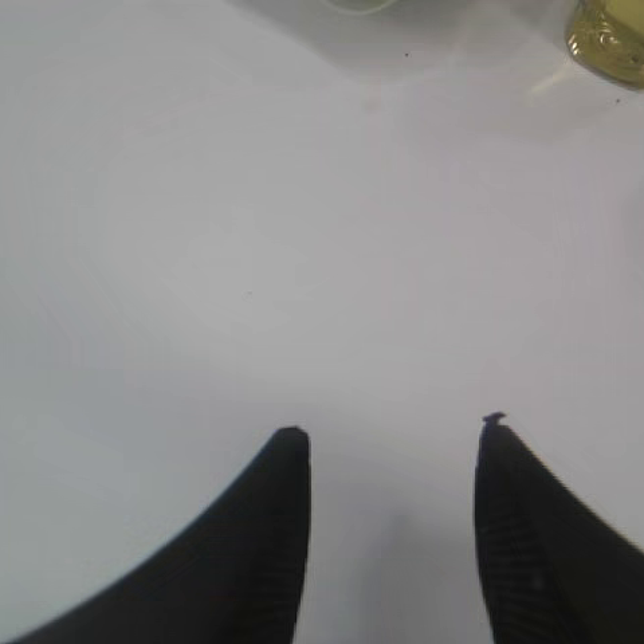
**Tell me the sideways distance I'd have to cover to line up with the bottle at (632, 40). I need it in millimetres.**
right by 122 mm

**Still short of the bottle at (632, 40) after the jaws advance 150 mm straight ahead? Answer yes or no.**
yes

